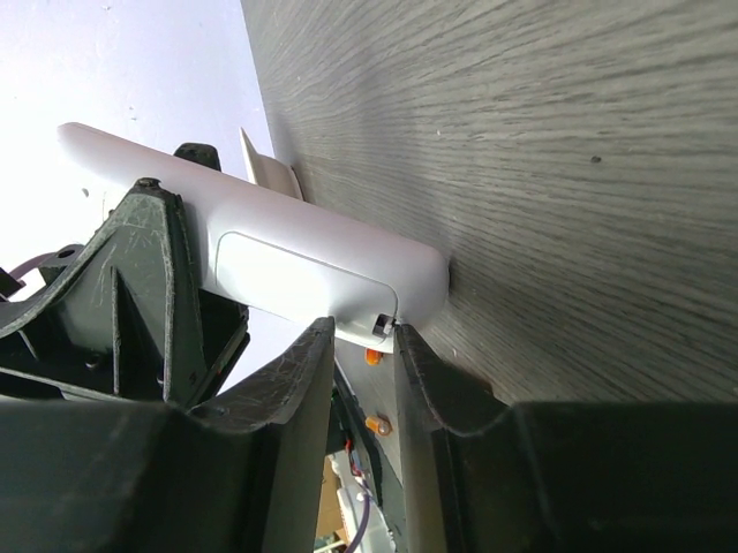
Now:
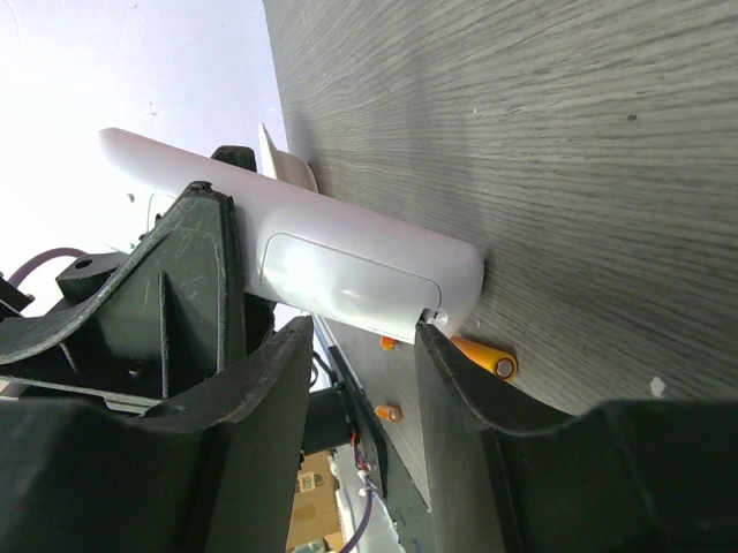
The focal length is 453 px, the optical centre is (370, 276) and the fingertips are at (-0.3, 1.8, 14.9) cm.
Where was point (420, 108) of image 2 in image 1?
[386, 124]
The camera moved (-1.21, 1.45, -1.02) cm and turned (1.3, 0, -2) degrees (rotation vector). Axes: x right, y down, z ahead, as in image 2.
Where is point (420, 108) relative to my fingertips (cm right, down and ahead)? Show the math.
Match in image 1: (386, 124)
Lens distortion: small
Without the rotation = (386, 124) rotated by (-1.3, 0, 2) degrees = (391, 136)
Shift in x = 391 - 420 = -29 px
Pixels from centre = 391 - 370 = 21 px
Depth = (focal length × move right - pixels from centre × move ahead) / shift = (453 × (-1.21) - 21 × (-1.02)) / (-29) = (-548.13 - (-21.42)) / (-29) = -526.71 / (-29) = 18.2 cm
Right of the camera = (x - centre x) × depth / focal length = (420 - 370) × 18.2 / 453 = 2.0 cm
Down from the camera = (y - centre y) × depth / focal length = (108 - 276) × 18.2 / 453 = -6.7 cm
Offset = (right, down, depth) - fingertips = (2.0, -6.7, 18.2) - (-0.3, 1.8, 14.9) = (2.3, -8.5, 3.3) cm
Between the fingers? no
